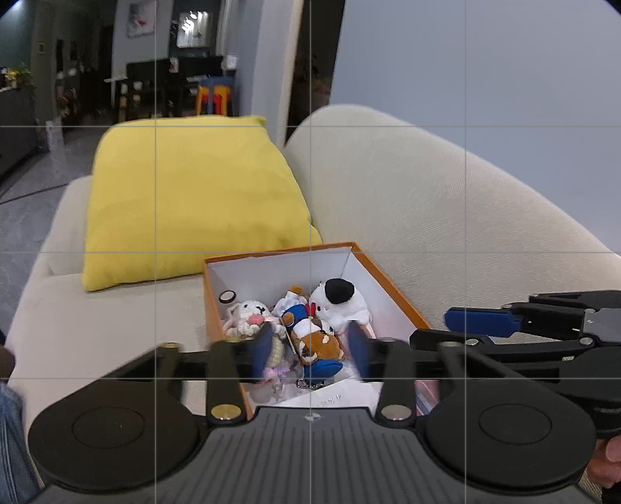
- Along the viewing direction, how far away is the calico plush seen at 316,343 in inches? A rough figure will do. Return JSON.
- {"answer_in": 12}
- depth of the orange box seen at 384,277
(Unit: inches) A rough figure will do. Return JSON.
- {"answer_in": 13}
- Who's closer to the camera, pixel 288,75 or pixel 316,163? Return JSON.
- {"answer": "pixel 316,163"}
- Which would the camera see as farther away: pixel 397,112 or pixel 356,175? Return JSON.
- {"answer": "pixel 397,112"}
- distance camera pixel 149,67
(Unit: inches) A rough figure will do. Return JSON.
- {"answer_in": 71}
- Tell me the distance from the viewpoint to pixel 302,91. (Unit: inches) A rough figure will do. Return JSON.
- {"answer_in": 98}
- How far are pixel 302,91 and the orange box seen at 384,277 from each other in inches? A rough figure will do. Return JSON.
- {"answer_in": 107}
